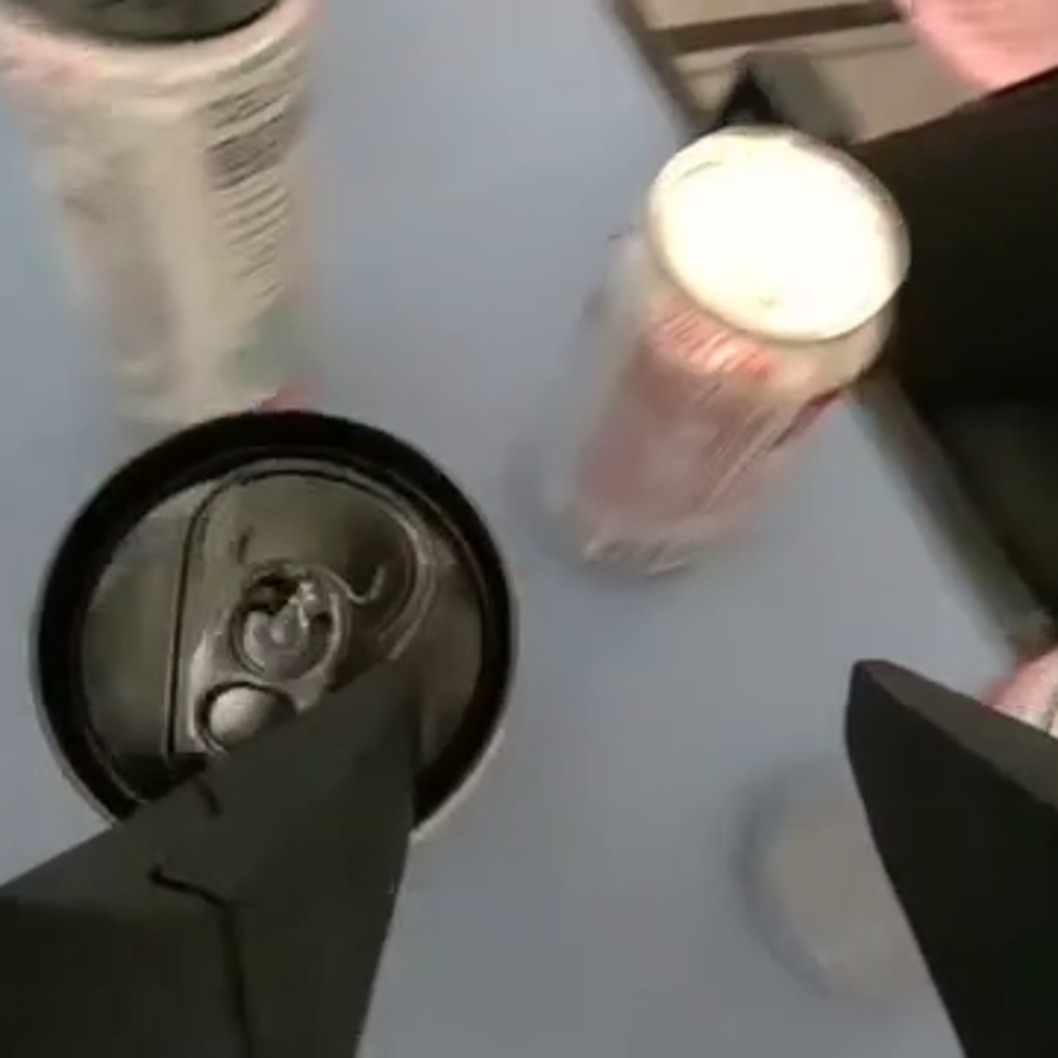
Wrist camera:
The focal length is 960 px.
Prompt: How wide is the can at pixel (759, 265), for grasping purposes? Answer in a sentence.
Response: To fit around the can at pixel (759, 265), the fingers should spread 5.7 cm.

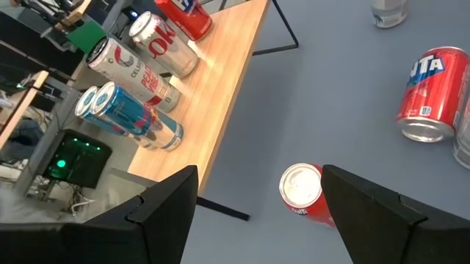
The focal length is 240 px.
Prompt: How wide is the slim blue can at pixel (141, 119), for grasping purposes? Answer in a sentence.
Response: To fit around the slim blue can at pixel (141, 119), the fingers should spread 4.2 cm.

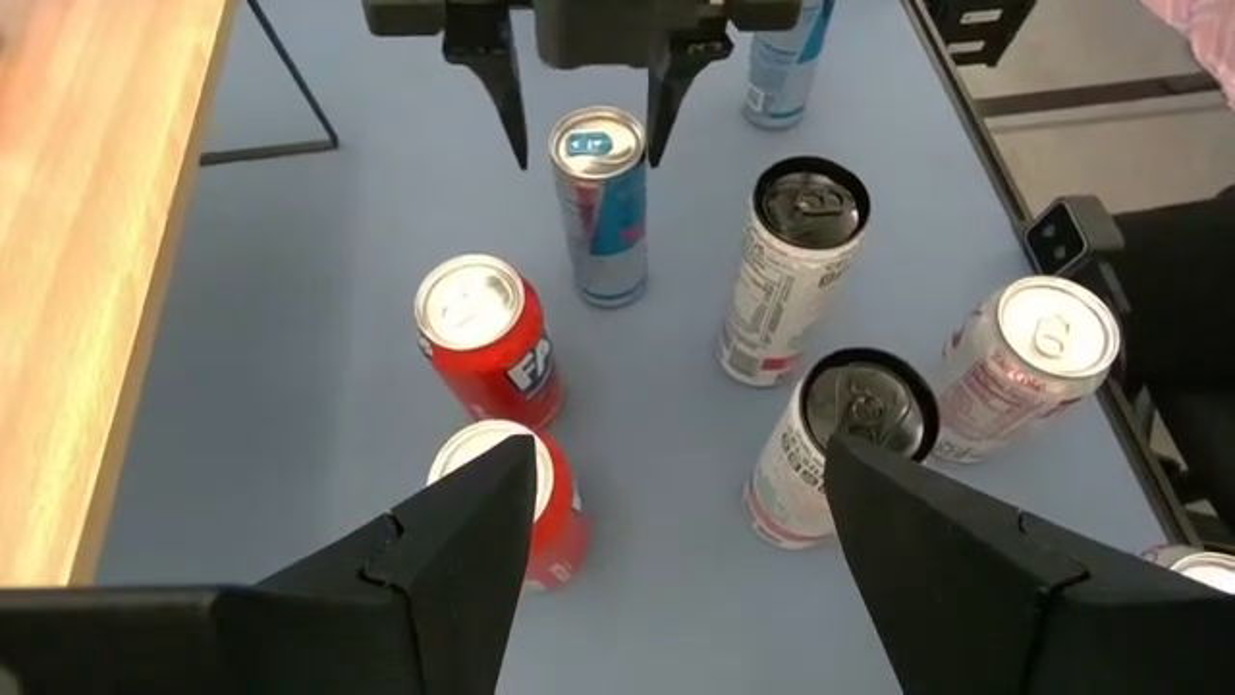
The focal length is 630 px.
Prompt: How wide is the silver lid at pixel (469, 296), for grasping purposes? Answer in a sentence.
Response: To fit around the silver lid at pixel (469, 296), the fingers should spread 5.3 cm.

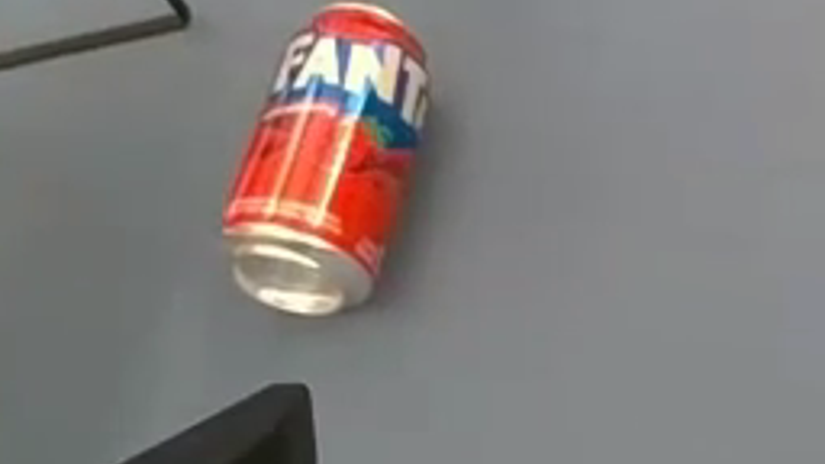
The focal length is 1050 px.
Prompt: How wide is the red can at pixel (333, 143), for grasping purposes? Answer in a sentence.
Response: To fit around the red can at pixel (333, 143), the fingers should spread 5.9 cm.

